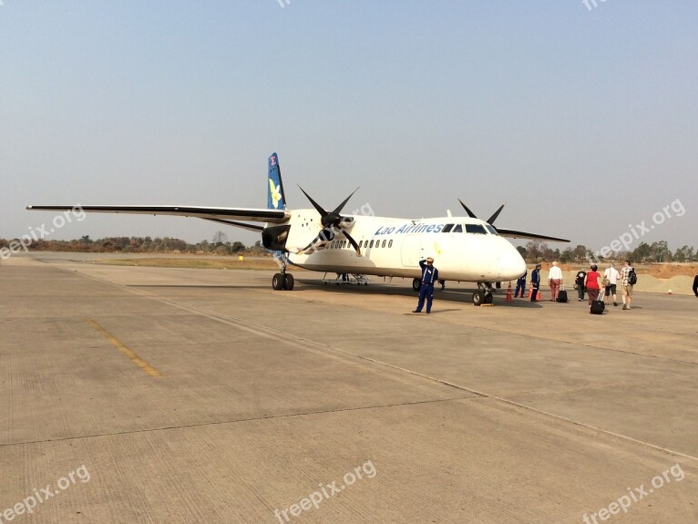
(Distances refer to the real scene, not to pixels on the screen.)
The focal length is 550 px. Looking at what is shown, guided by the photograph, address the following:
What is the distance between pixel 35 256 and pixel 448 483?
265 feet

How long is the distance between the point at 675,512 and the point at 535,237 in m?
25.2

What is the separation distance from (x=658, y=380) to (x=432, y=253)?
11.0m

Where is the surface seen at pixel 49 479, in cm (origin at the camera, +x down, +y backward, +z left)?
(148, -374, 203)

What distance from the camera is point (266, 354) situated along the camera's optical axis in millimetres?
8521

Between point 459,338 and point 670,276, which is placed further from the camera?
point 670,276

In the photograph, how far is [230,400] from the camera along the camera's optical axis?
5884 millimetres

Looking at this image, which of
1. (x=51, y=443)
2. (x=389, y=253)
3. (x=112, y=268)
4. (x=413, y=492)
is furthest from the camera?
(x=112, y=268)

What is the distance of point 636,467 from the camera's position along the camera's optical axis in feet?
13.8

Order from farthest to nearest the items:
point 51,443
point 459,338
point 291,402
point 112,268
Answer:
1. point 112,268
2. point 459,338
3. point 291,402
4. point 51,443

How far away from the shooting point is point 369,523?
10.8 ft

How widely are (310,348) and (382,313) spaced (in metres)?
6.17

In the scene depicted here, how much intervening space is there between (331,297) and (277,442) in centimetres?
1609

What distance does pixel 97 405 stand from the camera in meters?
5.57

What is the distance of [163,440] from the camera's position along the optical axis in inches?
181

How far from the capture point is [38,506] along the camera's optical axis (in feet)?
11.2

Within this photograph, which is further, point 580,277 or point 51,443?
point 580,277

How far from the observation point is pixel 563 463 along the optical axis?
14.0 feet

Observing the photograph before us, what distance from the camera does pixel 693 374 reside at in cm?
787

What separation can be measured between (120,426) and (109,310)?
33.8ft

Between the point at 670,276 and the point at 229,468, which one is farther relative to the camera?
the point at 670,276

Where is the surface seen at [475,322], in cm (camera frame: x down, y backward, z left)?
(147, -1349, -308)

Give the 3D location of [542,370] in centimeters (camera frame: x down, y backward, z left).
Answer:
(154, -784, -275)
